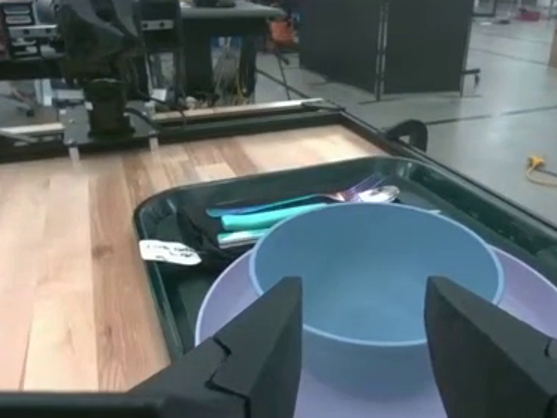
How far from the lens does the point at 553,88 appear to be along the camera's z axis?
15.403ft

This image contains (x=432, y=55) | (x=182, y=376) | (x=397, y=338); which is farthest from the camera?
(x=432, y=55)

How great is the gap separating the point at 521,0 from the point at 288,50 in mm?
2651

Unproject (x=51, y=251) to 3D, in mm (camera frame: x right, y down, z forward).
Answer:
(-214, 41, 477)

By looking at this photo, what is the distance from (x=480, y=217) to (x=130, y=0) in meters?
0.45

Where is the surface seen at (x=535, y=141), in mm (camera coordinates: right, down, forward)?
(1852, -490, 3353)

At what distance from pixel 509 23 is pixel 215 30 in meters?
5.32

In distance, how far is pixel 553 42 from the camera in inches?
198.80

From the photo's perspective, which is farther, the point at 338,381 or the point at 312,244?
the point at 312,244

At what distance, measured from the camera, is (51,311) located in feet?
1.29

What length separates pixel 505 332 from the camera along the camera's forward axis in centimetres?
7.4

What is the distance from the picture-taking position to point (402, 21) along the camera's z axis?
4060mm

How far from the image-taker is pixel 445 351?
8.9 cm

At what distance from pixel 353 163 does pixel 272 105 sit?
12.60 inches

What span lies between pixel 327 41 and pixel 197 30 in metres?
3.75

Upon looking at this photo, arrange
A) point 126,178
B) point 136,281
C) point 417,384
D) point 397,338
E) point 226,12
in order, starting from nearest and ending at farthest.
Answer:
point 417,384 → point 397,338 → point 136,281 → point 126,178 → point 226,12

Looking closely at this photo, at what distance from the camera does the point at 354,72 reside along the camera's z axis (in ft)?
14.76

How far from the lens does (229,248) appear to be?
0.45 metres

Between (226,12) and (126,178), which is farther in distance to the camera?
(226,12)

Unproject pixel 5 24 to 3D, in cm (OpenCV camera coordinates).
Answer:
(-26.4, -17.9, 49.1)

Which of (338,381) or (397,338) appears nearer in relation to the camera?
(338,381)

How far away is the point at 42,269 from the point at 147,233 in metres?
0.10

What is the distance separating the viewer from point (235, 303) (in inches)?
13.96
